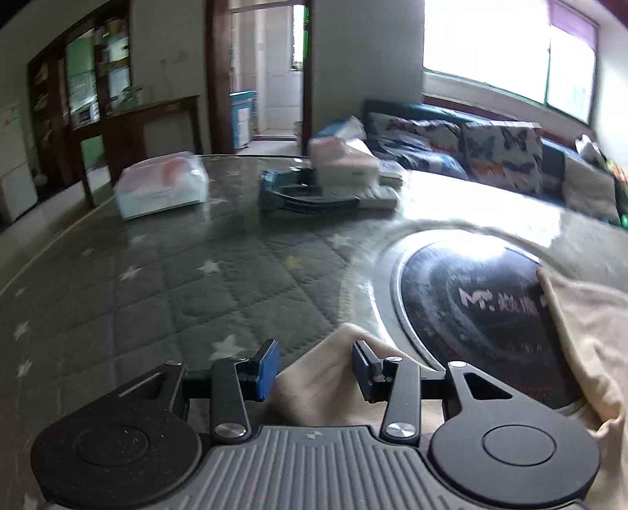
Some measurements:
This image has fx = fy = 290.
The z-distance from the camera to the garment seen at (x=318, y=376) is one hundred fifty-six millimetres.
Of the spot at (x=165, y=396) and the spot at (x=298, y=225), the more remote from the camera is the spot at (x=298, y=225).
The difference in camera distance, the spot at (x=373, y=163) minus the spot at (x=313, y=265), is one hundred five millimetres.
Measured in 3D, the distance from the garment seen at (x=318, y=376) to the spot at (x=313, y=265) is one hundred twenty-five millimetres.
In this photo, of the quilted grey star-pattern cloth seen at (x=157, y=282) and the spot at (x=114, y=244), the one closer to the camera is the quilted grey star-pattern cloth seen at (x=157, y=282).
